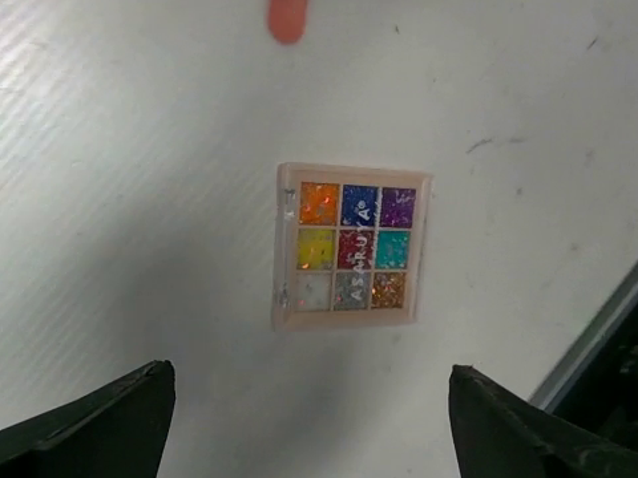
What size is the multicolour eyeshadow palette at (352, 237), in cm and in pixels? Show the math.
Physical size ≈ 7.2 cm
Edges: (349, 327), (355, 169)
Size in pixels = √((355 - 349)² + (327 - 169)²) = 158 px
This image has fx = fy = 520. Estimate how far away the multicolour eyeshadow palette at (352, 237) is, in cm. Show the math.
Depth = focal length · physical size / size in pixels = 520 · 7.2 / 158 = 23.7 cm
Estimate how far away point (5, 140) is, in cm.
17.3
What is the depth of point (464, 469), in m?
0.132
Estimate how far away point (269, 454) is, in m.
0.250
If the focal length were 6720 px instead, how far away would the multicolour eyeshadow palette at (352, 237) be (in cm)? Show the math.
Depth = focal length · physical size / size in pixels = 6720 · 7.2 / 158 = 306.2 cm
